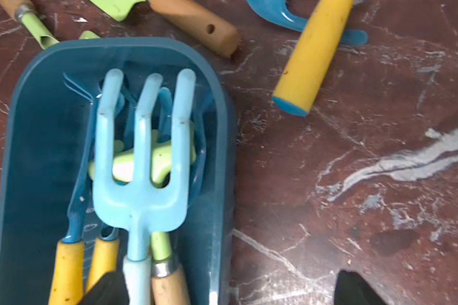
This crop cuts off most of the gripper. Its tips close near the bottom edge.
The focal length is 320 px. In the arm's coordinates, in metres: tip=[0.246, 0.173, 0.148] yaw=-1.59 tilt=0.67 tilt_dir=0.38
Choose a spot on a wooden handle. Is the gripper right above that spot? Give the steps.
Wooden handle: at (188, 16)
Spot straight below the gripper: (288, 213)
Gap right in the image ~ -0.067 m
Gap up in the image ~ 0.134 m
Image right, in the arm's axes = (cos(yaw), sin(yaw)) = (cos(-1.59), sin(-1.59)) = (-0.019, -1.000)
Image up, in the arm's axes = (-sin(yaw), cos(yaw)) = (1.000, -0.019)
Move = gap right * image right + gap up * image up = -0.067 * (-0.019, -1.000) + 0.134 * (1.000, -0.019) = (0.135, 0.064) m
Target = tip + move = (0.246, 0.173) + (0.135, 0.064) = (0.381, 0.237) m
Distance to move = sqrt(0.135**2 + 0.064**2) = 0.149 m
Lined up (within 0.02 m)? 0.149 >= 0.02, so no
